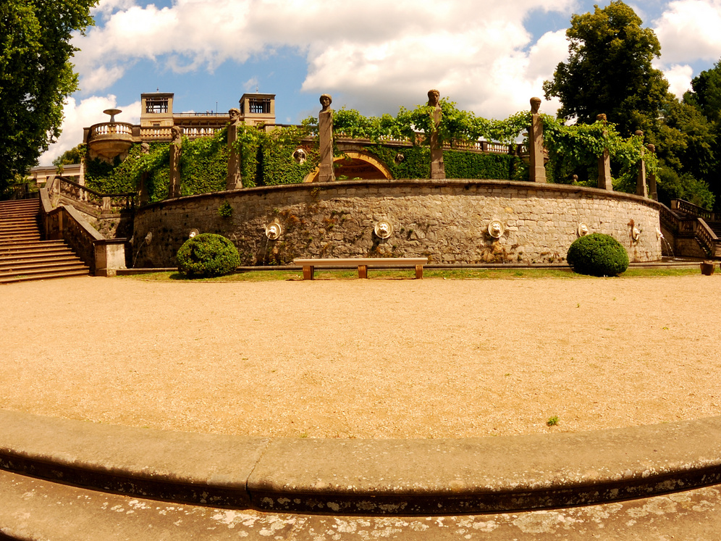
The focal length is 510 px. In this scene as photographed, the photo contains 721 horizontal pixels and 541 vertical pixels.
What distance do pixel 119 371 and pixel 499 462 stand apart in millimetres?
3881

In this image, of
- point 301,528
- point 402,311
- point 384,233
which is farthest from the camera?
point 384,233

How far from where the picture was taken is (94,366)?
16.6ft

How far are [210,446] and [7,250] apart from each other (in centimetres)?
1756

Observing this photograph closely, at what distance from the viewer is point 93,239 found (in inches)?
631

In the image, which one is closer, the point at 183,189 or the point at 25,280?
the point at 25,280

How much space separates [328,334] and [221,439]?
3699mm

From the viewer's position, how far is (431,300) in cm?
946

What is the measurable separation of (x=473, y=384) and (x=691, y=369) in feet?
7.06

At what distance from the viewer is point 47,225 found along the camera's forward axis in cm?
1851

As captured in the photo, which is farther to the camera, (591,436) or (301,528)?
(591,436)

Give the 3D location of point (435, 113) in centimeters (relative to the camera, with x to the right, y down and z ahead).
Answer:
(251, -525, 1768)

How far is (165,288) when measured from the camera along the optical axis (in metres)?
12.1

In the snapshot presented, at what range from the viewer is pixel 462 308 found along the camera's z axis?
8489 mm

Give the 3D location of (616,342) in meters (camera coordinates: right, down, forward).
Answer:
(2.98, 0.85, 5.94)

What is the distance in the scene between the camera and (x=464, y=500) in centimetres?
230

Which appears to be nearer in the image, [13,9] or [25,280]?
[25,280]

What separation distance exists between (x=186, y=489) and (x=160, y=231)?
61.0ft

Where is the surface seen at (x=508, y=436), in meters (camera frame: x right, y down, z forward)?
(0.86, 0.98, 2.92)

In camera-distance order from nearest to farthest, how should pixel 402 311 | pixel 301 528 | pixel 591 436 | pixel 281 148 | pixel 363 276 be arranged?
pixel 301 528 → pixel 591 436 → pixel 402 311 → pixel 363 276 → pixel 281 148

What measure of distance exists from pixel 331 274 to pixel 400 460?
38.8ft

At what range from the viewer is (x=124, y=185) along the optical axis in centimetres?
2766

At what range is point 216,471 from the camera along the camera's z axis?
2.42 meters
